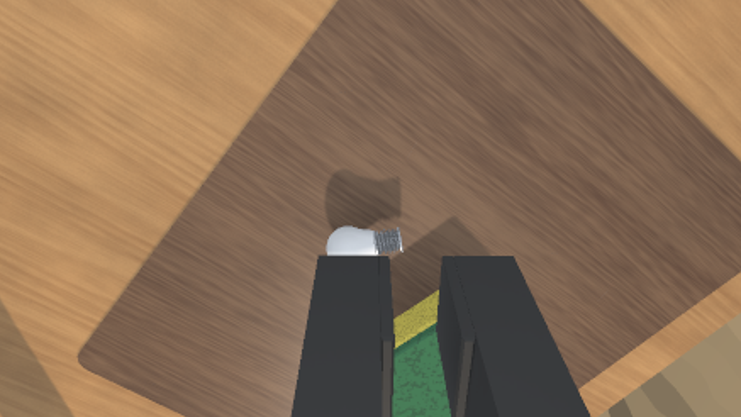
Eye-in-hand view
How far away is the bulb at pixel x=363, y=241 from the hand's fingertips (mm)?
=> 132
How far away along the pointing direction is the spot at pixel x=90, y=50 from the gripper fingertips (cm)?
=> 13.1
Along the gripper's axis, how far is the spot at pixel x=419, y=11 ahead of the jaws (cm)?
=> 13.3
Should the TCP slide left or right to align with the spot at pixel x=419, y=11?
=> right
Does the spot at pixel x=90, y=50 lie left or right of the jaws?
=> left
